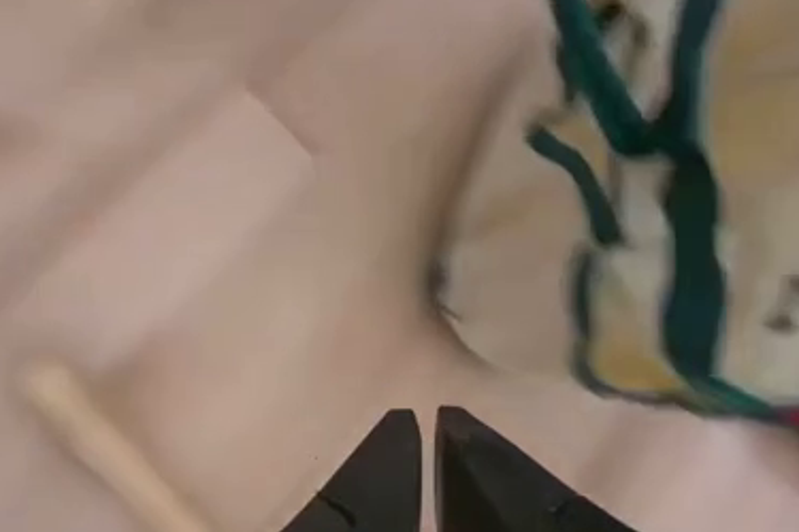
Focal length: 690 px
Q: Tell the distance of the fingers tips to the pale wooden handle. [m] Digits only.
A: 0.174
